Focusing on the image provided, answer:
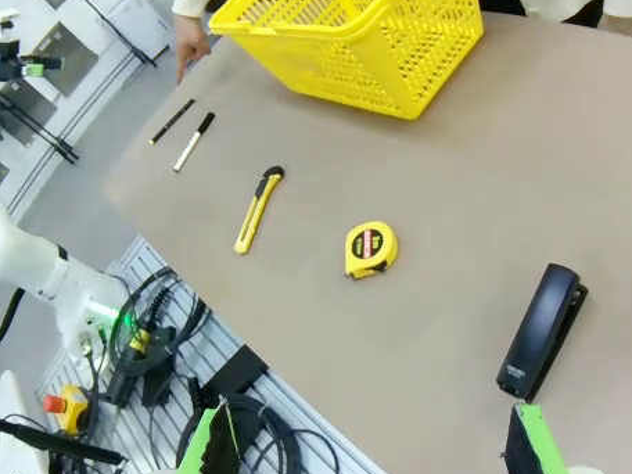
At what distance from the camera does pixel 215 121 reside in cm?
93.6

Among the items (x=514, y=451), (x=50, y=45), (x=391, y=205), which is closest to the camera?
(x=514, y=451)

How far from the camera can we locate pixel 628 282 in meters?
0.390

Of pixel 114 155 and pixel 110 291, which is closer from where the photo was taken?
pixel 110 291

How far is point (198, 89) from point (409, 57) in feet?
2.061

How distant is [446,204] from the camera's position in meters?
0.546

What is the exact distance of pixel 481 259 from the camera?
48.7cm

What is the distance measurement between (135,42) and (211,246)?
4.056 metres

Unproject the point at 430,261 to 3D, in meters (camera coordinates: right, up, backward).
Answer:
(0.120, -0.025, -0.520)

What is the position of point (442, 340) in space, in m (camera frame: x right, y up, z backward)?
(0.121, -0.100, -0.466)

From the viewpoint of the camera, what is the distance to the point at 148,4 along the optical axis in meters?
3.992

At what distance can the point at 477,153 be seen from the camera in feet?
1.831

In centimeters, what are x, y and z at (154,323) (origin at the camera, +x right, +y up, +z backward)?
(-32.0, -16.7, -94.6)

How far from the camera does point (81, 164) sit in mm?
3821

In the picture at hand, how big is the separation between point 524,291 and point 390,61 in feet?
0.969

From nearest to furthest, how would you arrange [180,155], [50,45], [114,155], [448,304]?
[448,304], [180,155], [114,155], [50,45]

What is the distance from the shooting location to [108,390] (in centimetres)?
89.4

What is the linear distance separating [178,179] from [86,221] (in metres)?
2.647

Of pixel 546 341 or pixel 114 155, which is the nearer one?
pixel 546 341

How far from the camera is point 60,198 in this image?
372.6 centimetres

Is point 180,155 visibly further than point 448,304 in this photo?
Yes

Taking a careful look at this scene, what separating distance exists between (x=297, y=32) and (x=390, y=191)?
0.221 metres

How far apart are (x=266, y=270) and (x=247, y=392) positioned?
0.226 meters
